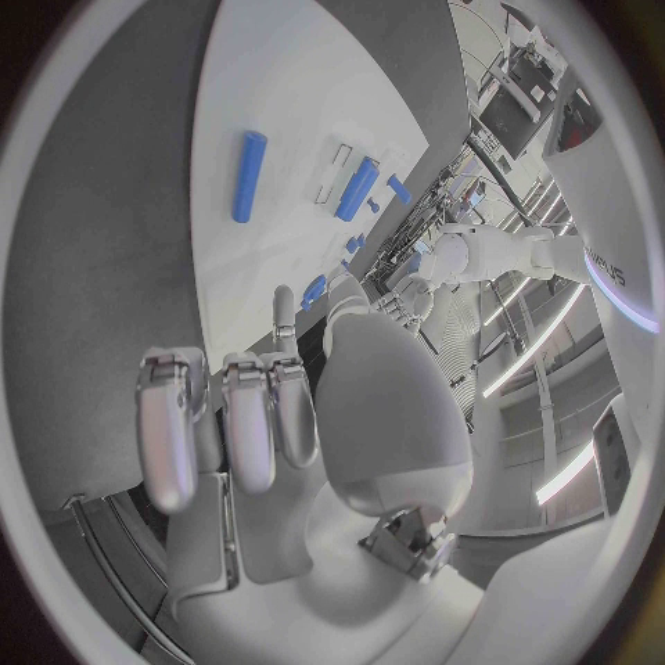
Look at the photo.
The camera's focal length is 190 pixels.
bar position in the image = (x=248, y=176)
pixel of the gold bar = No gold bar in this image
